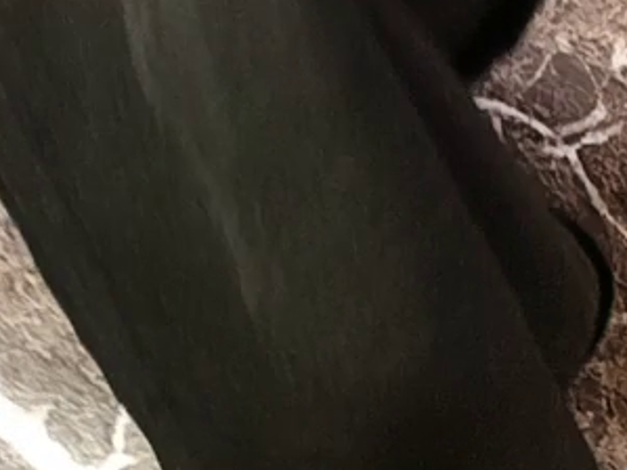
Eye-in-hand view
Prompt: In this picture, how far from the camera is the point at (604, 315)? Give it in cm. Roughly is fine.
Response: 25 centimeters

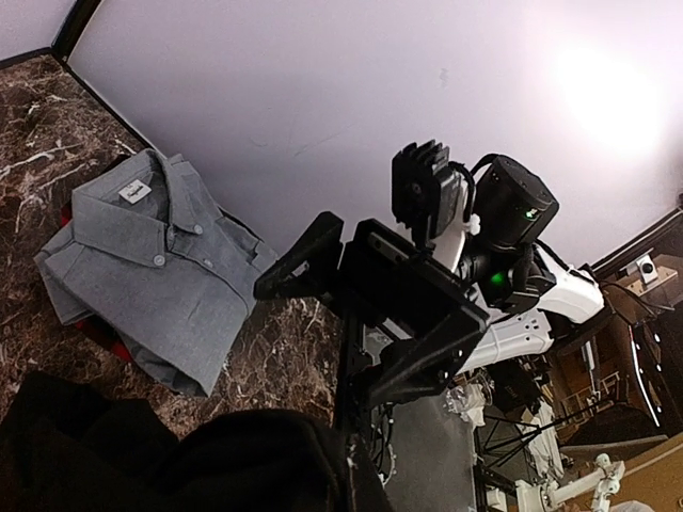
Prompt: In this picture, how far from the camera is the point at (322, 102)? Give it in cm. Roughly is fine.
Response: 52 centimeters

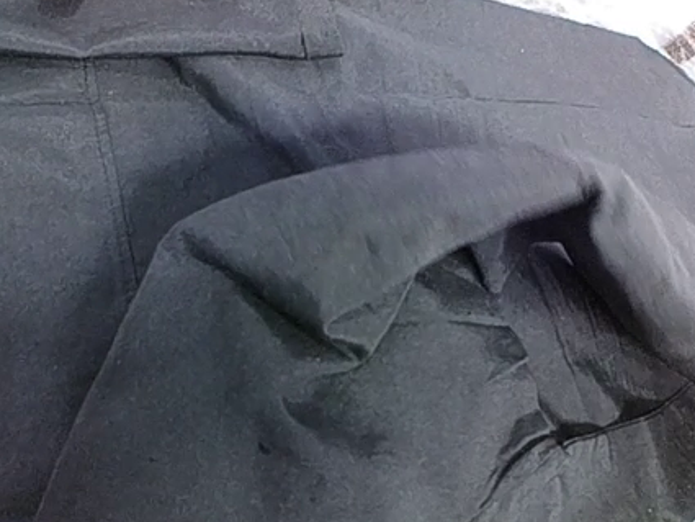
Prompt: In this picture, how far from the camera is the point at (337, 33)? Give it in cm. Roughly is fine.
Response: 24 centimeters

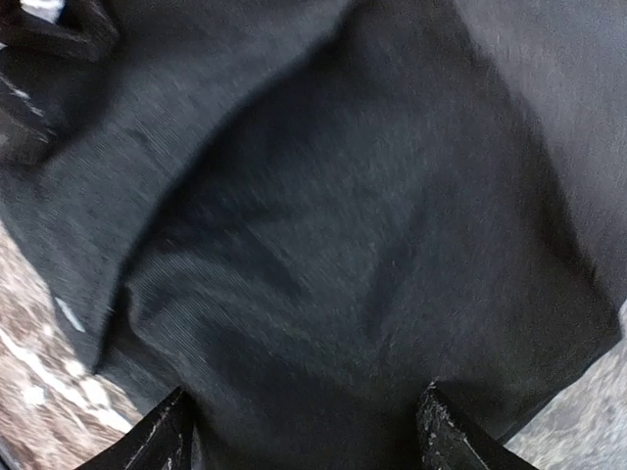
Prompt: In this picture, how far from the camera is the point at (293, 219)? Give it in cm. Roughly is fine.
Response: 10 centimeters

